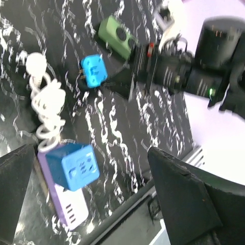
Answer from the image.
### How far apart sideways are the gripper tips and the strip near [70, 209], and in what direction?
Left by 42 mm

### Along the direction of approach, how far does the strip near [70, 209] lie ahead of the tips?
36 mm

